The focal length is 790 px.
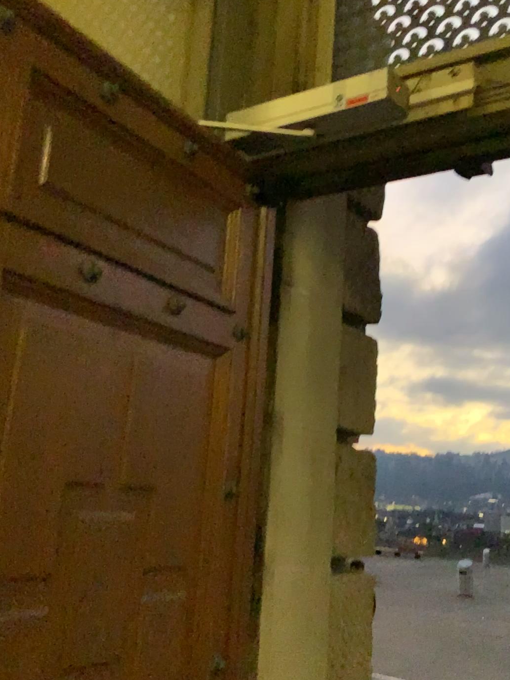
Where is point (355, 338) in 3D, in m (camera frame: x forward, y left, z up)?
(3.35, -0.42, 0.01)

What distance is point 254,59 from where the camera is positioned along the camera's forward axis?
3055 mm

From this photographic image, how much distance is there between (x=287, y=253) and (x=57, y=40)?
4.12ft

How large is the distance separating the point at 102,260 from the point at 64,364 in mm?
305

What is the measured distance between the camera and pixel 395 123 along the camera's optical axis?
8.45ft

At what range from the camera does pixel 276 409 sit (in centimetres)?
283

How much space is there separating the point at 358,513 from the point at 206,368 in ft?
3.85

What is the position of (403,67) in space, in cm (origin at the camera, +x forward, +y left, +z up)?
(256, -49, 90)

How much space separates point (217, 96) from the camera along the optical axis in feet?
10.0

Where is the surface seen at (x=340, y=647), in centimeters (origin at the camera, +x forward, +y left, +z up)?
(313, -33, -120)

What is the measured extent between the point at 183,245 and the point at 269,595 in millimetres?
1222

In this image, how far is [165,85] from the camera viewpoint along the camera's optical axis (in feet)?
10.2

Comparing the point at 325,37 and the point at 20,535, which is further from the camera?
the point at 325,37

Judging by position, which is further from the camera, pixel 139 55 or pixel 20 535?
pixel 139 55

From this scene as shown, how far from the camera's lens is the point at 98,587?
2.04m

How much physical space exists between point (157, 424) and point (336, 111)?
1.18 meters

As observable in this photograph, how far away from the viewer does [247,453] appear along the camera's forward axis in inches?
105

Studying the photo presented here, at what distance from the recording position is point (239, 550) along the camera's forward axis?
2.60m

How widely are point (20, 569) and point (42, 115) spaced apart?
3.49 feet

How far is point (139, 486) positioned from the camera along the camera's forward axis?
220 centimetres
